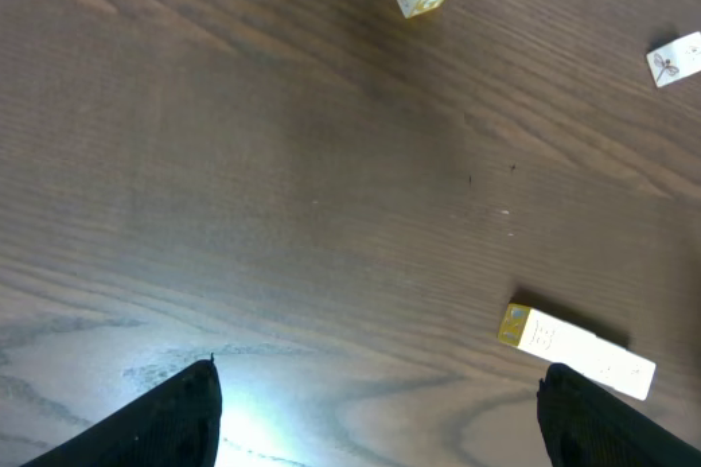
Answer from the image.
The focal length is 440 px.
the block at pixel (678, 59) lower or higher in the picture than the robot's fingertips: Higher.
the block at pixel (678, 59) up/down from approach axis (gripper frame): Up by 1.7 inches.
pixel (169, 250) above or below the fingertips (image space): Above.
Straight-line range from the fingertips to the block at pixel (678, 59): 15.3 inches.
